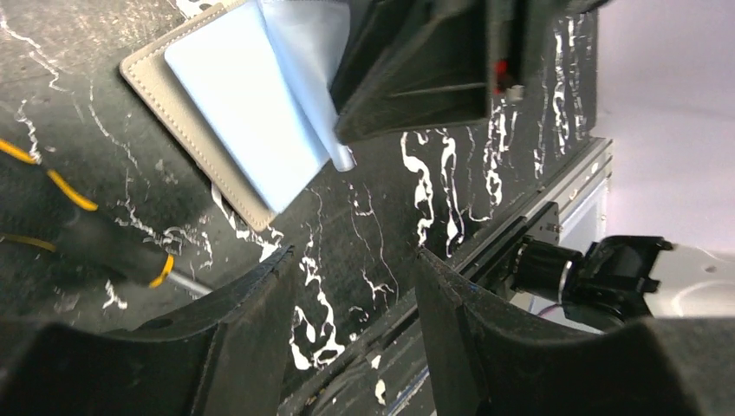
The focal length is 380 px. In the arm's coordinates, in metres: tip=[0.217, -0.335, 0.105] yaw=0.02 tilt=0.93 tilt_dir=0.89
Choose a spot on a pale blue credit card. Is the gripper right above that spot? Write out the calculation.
Pale blue credit card: at (220, 60)
Spot straight below the gripper: (255, 217)
Gap right in the image ≈ -0.019 m
Gap up in the image ≈ 0.080 m
Image right, in the arm's axes = (cos(yaw), sin(yaw)) = (cos(0.02), sin(0.02)) = (1.000, 0.020)
Image up, in the arm's axes = (-sin(yaw), cos(yaw)) = (-0.020, 1.000)
Move = gap right × image right + gap up × image up = -0.019 × (1.000, 0.020) + 0.080 × (-0.020, 1.000) = (-0.021, 0.080) m
New position = tip + move = (0.217, -0.335) + (-0.021, 0.080) = (0.196, -0.255) m
Distance to move = √((-0.021)² + 0.080²) = 0.083 m
Lined up (within 0.02 m)? 0.083 ≥ 0.02, so no
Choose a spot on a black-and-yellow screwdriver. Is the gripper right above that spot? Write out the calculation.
Black-and-yellow screwdriver: at (52, 220)
Spot straight below the gripper: (255, 217)
Gap right in the image ≈ -0.091 m
Gap up in the image ≈ 0.016 m
Image right, in the arm's axes = (cos(yaw), sin(yaw)) = (cos(0.02), sin(0.02)) = (1.000, 0.020)
Image up, in the arm's axes = (-sin(yaw), cos(yaw)) = (-0.020, 1.000)
Move = gap right × image right + gap up × image up = -0.091 × (1.000, 0.020) + 0.016 × (-0.020, 1.000) = (-0.091, 0.014) m
New position = tip + move = (0.217, -0.335) + (-0.091, 0.014) = (0.126, -0.321) m
Distance to move = √((-0.091)² + 0.014²) = 0.092 m
Lined up (within 0.02 m)? 0.092 ≥ 0.02, so no
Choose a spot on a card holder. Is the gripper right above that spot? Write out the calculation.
Card holder: at (149, 75)
Spot straight below the gripper: (255, 217)
Gap right in the image ≈ -0.048 m
Gap up in the image ≈ 0.073 m
Image right, in the arm's axes = (cos(yaw), sin(yaw)) = (cos(0.02), sin(0.02)) = (1.000, 0.020)
Image up, in the arm's axes = (-sin(yaw), cos(yaw)) = (-0.020, 1.000)
Move = gap right × image right + gap up × image up = -0.048 × (1.000, 0.020) + 0.073 × (-0.020, 1.000) = (-0.049, 0.072) m
New position = tip + move = (0.217, -0.335) + (-0.049, 0.072) = (0.168, -0.263) m
Distance to move = √((-0.049)² + 0.072²) = 0.087 m
Lined up (within 0.02 m)? 0.087 ≥ 0.02, so no
